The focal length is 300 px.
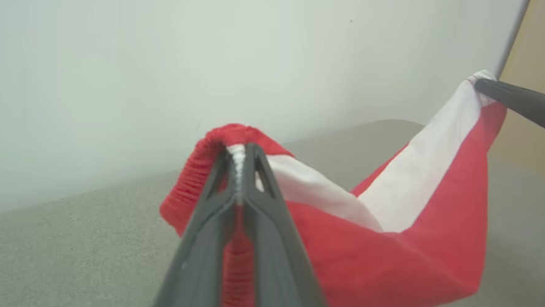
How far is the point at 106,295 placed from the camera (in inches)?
9.55

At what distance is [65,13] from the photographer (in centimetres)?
39.0

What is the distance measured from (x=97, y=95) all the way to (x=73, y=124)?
2.43 inches

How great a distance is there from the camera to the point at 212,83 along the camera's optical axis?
0.570 m

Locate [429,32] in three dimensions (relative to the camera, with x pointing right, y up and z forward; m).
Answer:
(0.448, 0.349, 0.900)

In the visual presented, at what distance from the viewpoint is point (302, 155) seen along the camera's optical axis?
538mm

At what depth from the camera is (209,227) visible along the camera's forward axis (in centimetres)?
7.3

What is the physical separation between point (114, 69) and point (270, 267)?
1.628 feet

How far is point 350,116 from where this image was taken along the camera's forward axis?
0.846 metres

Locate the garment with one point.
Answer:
(395, 256)

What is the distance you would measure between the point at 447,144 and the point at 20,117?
1.779 feet

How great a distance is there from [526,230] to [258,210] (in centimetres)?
49.6

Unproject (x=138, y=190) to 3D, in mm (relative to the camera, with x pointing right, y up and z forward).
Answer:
(-181, -51, 387)

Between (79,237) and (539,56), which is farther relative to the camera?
(539,56)

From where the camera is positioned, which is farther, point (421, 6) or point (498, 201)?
point (421, 6)

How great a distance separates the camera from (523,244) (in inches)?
15.83

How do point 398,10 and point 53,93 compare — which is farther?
point 398,10

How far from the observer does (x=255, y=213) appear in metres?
0.077
